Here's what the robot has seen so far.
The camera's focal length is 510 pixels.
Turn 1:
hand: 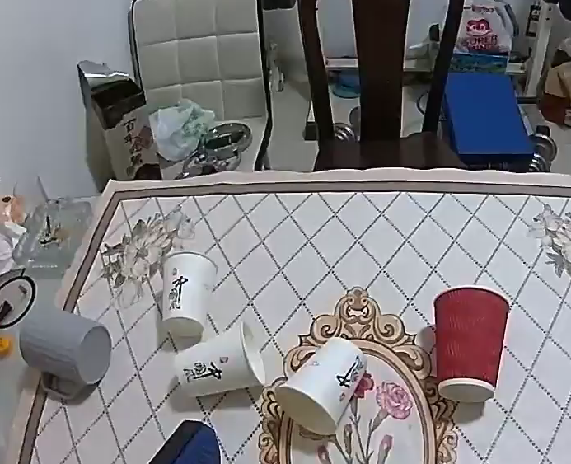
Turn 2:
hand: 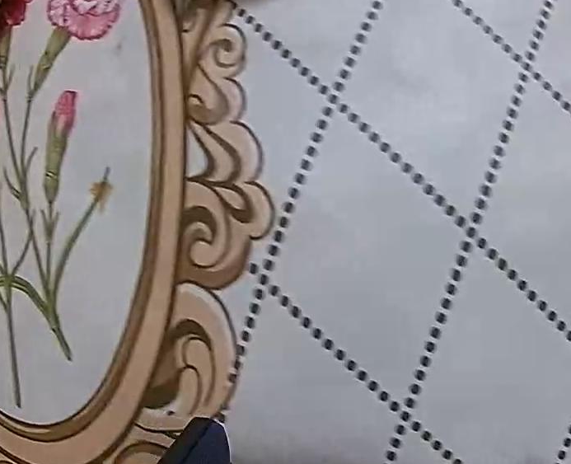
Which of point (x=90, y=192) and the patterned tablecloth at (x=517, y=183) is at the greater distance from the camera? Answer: point (x=90, y=192)
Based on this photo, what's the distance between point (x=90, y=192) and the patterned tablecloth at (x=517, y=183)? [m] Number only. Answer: 0.146
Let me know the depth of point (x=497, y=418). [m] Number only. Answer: 0.143
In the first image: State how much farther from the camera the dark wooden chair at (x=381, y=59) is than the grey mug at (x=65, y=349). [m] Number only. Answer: 0.701
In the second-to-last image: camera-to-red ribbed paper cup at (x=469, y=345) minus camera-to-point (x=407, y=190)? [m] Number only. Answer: -0.268
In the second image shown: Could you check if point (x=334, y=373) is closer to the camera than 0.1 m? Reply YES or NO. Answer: NO
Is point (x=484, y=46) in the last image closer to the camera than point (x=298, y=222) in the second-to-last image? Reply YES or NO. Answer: YES
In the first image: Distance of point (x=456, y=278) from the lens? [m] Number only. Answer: 0.623
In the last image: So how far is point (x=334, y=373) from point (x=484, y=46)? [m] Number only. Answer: 0.119
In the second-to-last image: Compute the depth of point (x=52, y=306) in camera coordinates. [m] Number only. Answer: 0.686
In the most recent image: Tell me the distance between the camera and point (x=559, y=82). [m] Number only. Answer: 0.149
